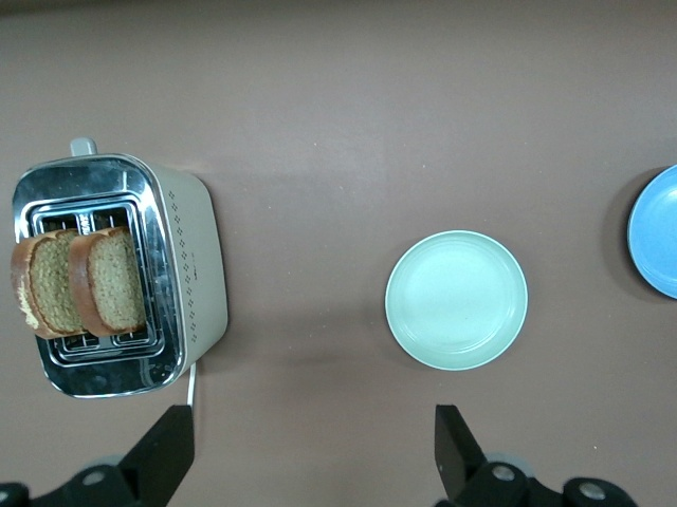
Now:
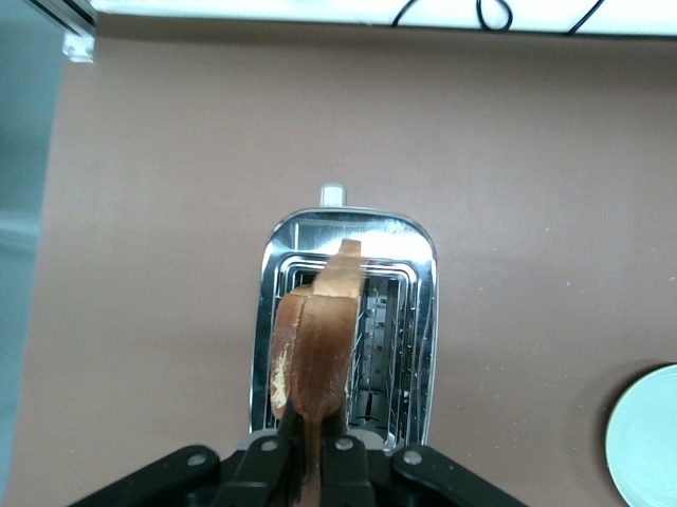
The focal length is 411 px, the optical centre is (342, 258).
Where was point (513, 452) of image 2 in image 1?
[323, 337]
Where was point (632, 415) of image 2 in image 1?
[408, 286]
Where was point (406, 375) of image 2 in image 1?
[150, 284]
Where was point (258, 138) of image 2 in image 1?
[44, 108]
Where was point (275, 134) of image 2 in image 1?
[59, 101]
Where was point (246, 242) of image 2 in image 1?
hidden
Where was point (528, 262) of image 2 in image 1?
[305, 175]
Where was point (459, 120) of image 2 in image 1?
[221, 58]
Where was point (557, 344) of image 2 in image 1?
[342, 241]
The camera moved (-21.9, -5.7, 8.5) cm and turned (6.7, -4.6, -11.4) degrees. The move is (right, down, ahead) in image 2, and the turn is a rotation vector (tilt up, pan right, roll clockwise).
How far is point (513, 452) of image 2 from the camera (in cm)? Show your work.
In image 1: (323, 337)
Lens distortion: small
Without the rotation = (323, 337) rotated by (-6.7, 4.6, 11.4) degrees = (335, 385)
Disparity in x = 335 − 513 = -178 px
Pixels from centre = 335 − 342 = -7 px
Depth = (focal length × move right − pixels from centre × move ahead) / disparity = (411 × (-21.9) − (-7) × 8.5) / (-178) = (-9000.9 − (-59.5)) / (-178) = -8941.4 / (-178) = 50.2 cm
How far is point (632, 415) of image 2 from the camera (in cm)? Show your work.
In image 1: (408, 286)
Lens distortion: small
Without the rotation = (408, 286) rotated by (-6.7, 4.6, 11.4) degrees = (432, 352)
Disparity in x = 432 − 632 = -200 px
Pixels from centre = 432 − 342 = 90 px
Depth = (focal length × move right − pixels from centre × move ahead) / disparity = (411 × (-21.9) − 90 × 8.5) / (-200) = (-9000.9 − 765) / (-200) = -9765.9 / (-200) = 48.8 cm
